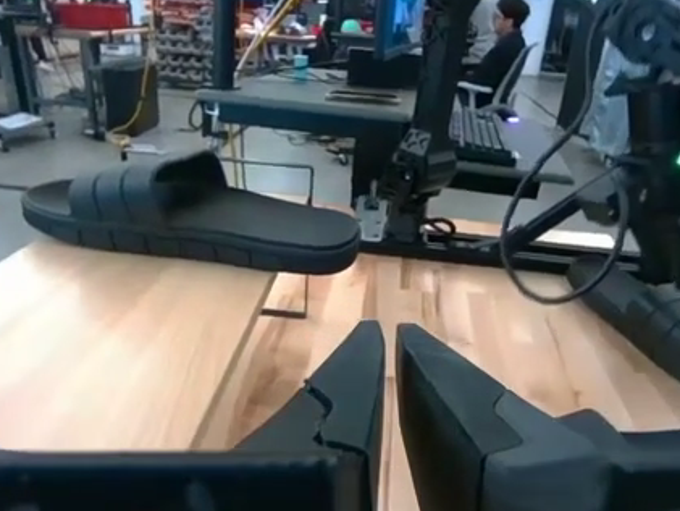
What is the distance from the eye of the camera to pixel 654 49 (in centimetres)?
47.1

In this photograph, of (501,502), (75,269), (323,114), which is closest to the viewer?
(501,502)

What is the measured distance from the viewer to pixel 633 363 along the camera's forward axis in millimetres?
594

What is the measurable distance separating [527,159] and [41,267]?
1.010 metres

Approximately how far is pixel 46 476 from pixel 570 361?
0.634 metres

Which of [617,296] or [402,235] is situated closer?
[617,296]

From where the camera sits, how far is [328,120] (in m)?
1.137

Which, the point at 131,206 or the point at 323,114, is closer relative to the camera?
the point at 131,206

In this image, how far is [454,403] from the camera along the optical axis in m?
0.071

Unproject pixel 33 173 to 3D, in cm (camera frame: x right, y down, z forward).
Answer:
(-178.0, -47.3, 301.6)

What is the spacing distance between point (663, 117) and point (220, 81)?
0.971 m

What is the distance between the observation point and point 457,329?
2.090 feet

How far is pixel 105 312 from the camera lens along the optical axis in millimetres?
345

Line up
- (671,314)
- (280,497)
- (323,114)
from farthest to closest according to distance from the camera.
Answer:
1. (323,114)
2. (671,314)
3. (280,497)

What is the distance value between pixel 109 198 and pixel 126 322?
0.387 feet

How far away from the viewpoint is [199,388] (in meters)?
0.285

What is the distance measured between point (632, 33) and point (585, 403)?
14.28 inches

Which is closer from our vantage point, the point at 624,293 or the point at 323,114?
the point at 624,293

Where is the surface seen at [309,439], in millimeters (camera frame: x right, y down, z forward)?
(-4, 21, 61)

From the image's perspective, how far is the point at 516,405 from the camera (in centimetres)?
7.0

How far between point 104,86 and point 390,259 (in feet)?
12.485

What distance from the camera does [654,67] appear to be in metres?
0.473

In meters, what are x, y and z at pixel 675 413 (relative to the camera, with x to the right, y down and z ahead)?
(0.340, 0.159, 0.524)
